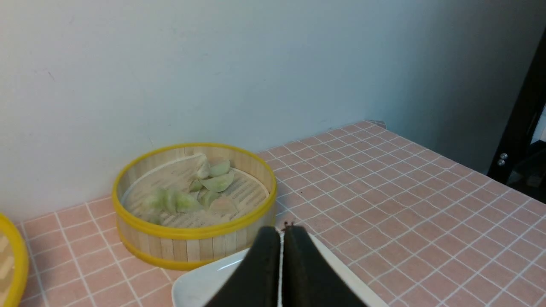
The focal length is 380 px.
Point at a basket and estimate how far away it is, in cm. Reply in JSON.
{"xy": [199, 237], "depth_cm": 52.6}
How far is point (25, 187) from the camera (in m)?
0.60
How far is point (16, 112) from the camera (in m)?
0.55
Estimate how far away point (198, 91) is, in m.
0.71
